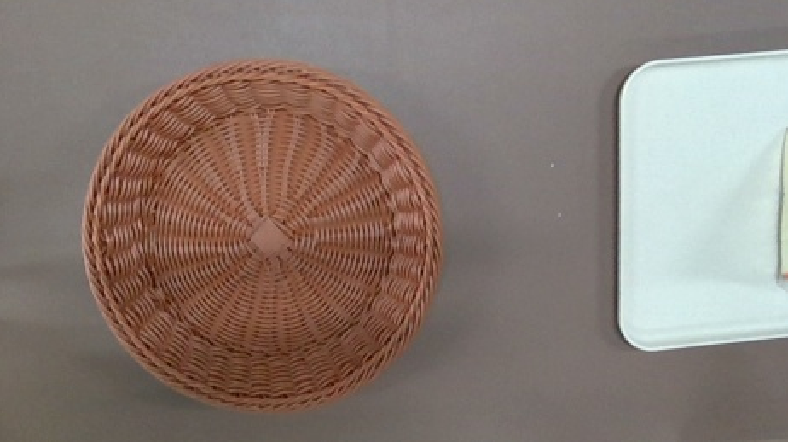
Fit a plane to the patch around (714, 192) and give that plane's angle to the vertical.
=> 90°
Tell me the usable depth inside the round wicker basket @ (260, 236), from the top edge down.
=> 1.8 inches
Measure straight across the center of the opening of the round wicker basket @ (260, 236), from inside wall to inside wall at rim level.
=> 10.7 inches
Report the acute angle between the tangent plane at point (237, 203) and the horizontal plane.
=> 1°
